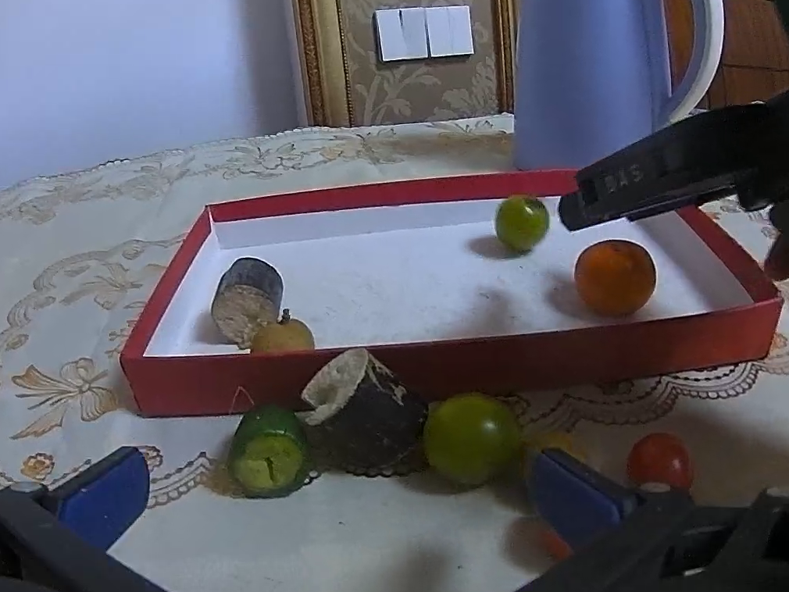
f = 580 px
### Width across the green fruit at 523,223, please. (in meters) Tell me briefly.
Best guess: 0.035 metres.

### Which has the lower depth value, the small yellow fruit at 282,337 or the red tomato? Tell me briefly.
That would be the red tomato.

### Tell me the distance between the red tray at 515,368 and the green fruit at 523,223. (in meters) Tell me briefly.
I get 0.136 metres.

